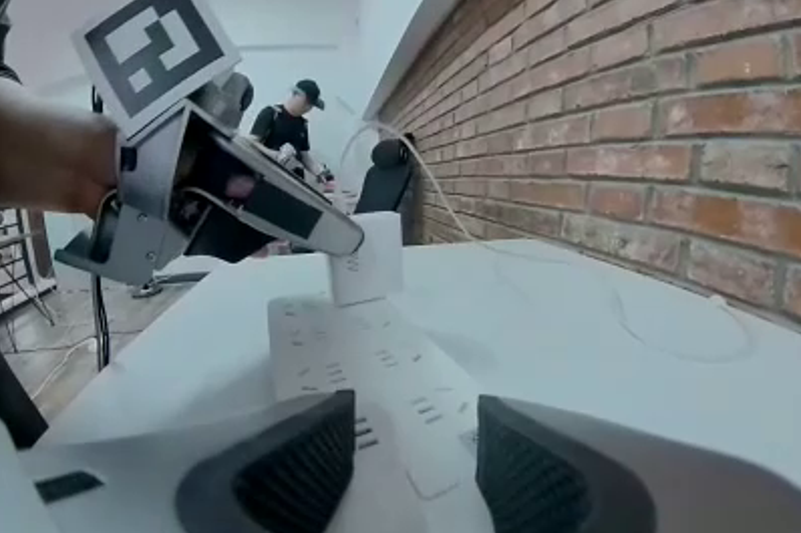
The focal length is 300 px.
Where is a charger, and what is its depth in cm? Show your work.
Position in the image: (363, 264)
Edges: (365, 214), (365, 300)
Size in the image = 300 − 214 = 86 px
True size ≈ 6.5 cm
Distance = focal length × true size / size in the image = 300 × 6.5 / 86 = 22.7 cm
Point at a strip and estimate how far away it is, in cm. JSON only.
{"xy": [377, 409], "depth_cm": 13.2}
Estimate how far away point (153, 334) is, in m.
0.227
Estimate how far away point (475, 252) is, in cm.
51.7
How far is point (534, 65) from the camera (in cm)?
55.6
